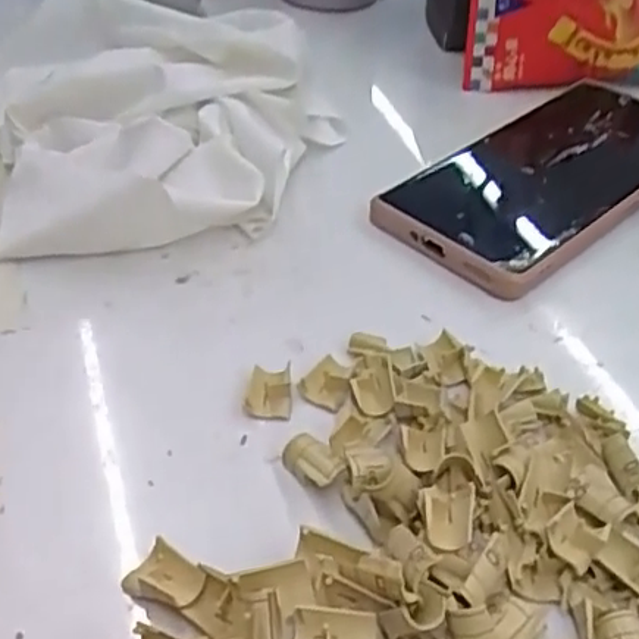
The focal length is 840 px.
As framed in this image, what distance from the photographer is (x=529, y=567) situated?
22.3 cm

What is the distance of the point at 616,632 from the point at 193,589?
10.6 cm

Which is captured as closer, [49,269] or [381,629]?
[381,629]

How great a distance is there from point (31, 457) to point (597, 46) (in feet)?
1.11

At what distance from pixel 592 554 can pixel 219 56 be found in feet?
0.90

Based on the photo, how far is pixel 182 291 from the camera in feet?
1.03

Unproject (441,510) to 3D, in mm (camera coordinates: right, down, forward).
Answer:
(32, 50, 224)

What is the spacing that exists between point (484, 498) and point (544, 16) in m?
0.28

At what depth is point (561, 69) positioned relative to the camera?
427mm

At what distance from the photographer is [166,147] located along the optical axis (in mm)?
332

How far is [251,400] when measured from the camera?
264 mm

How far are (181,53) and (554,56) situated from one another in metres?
0.19

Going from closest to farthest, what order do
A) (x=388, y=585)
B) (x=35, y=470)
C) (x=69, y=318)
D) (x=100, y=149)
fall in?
(x=388, y=585) → (x=35, y=470) → (x=69, y=318) → (x=100, y=149)

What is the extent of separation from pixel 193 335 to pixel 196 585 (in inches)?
3.92

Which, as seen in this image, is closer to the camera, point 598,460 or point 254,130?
point 598,460

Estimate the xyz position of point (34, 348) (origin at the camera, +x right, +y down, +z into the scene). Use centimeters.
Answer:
(-9.6, 1.0, 28.6)

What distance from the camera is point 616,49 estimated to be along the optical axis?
1.383 feet

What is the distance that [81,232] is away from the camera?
319 mm

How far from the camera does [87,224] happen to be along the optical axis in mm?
318

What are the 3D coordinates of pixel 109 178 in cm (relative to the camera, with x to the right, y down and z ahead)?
(-8.2, -5.5, 32.6)

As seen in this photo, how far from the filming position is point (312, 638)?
8.07 inches

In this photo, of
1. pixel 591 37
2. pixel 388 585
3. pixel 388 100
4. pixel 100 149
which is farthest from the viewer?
pixel 388 100

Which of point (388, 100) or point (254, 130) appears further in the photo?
point (388, 100)
